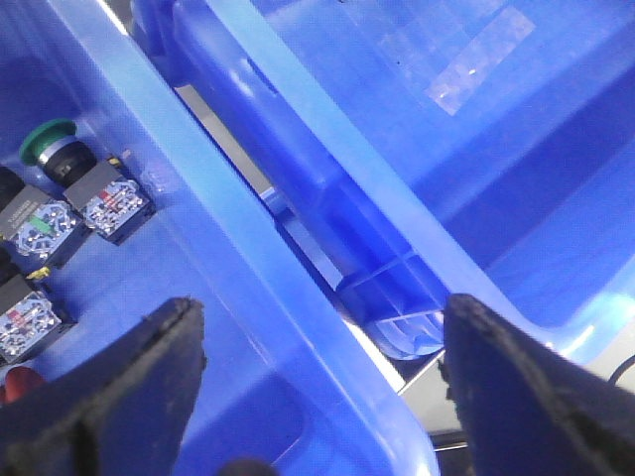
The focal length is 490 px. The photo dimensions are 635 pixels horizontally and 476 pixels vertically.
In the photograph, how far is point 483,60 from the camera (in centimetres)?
45.0

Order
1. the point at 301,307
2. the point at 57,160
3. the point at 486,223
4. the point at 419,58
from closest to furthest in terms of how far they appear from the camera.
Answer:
1. the point at 301,307
2. the point at 57,160
3. the point at 486,223
4. the point at 419,58

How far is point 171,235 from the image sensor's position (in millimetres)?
343

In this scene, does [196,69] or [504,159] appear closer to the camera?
[196,69]

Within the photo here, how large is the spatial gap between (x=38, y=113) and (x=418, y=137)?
28.5 cm

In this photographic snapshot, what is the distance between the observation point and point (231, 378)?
12.62 inches

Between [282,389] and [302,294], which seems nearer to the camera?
[302,294]

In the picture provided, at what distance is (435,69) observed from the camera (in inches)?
17.24

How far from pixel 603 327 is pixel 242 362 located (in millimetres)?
214

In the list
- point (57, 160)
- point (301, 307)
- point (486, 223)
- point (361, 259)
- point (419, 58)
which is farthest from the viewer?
point (419, 58)

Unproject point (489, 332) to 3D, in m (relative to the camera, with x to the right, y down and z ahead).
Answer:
(0.032, 0.021, 0.092)

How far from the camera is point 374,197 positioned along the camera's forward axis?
20.0 cm

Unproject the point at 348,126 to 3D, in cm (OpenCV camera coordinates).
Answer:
(1.3, -3.9, 20.8)

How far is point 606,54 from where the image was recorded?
474 mm

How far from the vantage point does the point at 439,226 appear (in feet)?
0.65

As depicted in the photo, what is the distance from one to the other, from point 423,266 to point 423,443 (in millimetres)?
68

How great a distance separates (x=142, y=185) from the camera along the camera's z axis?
32.0cm

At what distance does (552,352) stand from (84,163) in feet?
0.98

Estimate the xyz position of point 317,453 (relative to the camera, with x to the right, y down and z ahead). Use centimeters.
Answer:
(-0.1, 13.6, 28.3)

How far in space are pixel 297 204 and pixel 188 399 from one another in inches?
6.95

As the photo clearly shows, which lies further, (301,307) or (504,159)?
(504,159)

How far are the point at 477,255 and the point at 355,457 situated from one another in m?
0.21

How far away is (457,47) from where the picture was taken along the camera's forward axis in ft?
1.48
